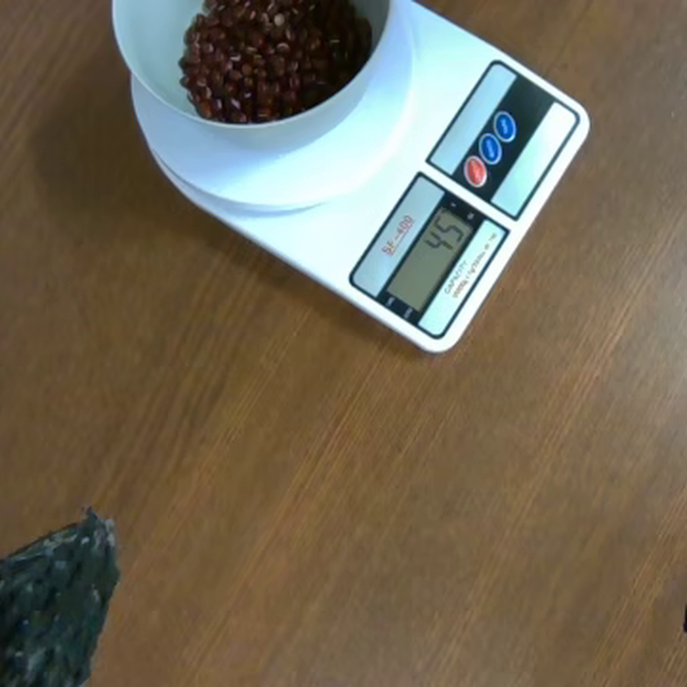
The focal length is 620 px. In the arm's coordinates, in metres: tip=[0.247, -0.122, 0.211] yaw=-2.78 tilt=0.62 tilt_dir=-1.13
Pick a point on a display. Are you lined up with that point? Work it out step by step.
Display: at (434, 241)
Spot straight below the gripper: (433, 479)
Offset right in the picture ≈ 0.000 m
Offset up in the picture ≈ 0.120 m
Picture right, in the arm's axes = (cos(yaw), sin(yaw)) = (cos(-2.78), sin(-2.78)) = (-0.935, -0.354)
Picture up, in the arm's axes = (-sin(yaw), cos(yaw)) = (0.354, -0.935)
Move = offset right · picture right + offset up · picture up = 0.000 · (-0.935, -0.354) + 0.120 · (0.354, -0.935) = (0.042, -0.112) m
New position = tip + move = (0.247, -0.122) + (0.042, -0.112) = (0.289, -0.234) m
Length of the move = √(0.042² + (-0.112)²) = 0.120 m
Lined up (within 0.02 m)? 0.120 ≥ 0.02, so no
